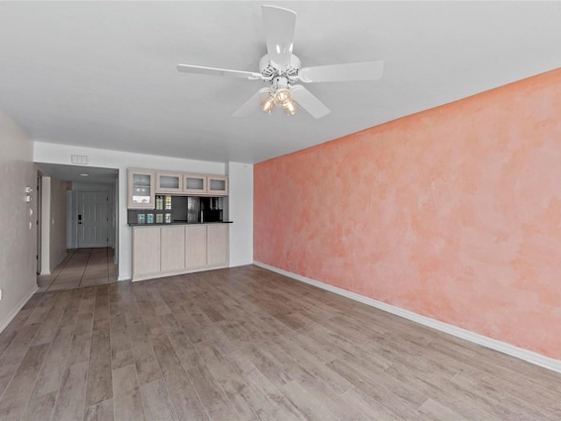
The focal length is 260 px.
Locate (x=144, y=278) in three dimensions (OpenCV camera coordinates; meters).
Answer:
(-2.38, 1.20, 4.49)

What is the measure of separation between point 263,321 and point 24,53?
117 inches

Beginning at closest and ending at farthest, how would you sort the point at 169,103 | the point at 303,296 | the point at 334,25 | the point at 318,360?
the point at 334,25 < the point at 318,360 < the point at 169,103 < the point at 303,296

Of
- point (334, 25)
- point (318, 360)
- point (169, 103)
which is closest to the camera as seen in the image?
point (334, 25)

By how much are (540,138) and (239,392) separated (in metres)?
2.98

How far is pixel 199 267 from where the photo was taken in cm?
507

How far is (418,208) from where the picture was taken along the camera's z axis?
2832mm

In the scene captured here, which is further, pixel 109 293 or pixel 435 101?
pixel 109 293

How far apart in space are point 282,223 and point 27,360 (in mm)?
3669

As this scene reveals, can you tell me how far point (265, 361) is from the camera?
6.94 ft

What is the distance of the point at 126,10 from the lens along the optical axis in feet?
4.43

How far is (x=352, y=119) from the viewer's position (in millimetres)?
3007

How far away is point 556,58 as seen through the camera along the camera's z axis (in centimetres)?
181

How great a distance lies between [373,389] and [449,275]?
1446mm

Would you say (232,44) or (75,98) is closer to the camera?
(232,44)

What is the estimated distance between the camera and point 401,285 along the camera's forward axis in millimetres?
2988

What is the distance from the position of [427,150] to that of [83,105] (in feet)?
11.7

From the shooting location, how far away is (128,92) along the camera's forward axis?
7.48ft

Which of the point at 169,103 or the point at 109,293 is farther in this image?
the point at 109,293

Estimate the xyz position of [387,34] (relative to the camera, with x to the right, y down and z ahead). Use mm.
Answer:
(646, -1066, 1546)

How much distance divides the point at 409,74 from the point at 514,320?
87.7 inches

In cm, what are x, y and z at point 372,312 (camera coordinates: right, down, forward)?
(111, 124, 310)

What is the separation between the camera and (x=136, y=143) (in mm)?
3949
